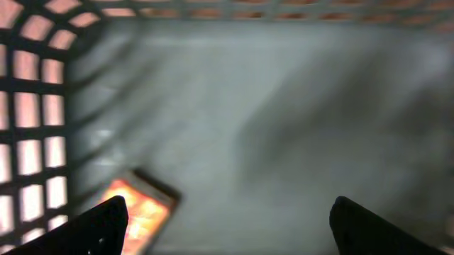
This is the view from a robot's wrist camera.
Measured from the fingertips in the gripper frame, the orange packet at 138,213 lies 3.0 inches to the left, 3.2 inches down and 2.9 inches forward.
